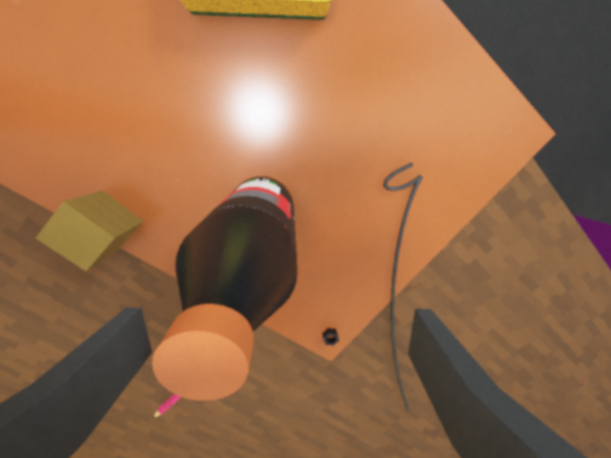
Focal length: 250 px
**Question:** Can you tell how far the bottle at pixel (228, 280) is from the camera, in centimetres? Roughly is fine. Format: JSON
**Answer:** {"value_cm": 10}

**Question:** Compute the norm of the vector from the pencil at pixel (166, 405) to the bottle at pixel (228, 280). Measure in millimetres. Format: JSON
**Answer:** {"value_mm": 370}

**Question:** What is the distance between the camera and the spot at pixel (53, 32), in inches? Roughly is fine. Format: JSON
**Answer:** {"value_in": 8}

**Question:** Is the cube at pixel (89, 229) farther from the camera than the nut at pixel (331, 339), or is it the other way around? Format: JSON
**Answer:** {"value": "nut"}

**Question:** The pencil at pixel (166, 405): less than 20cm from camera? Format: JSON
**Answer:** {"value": false}

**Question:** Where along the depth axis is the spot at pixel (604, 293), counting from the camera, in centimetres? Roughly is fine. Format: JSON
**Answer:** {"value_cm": 34}

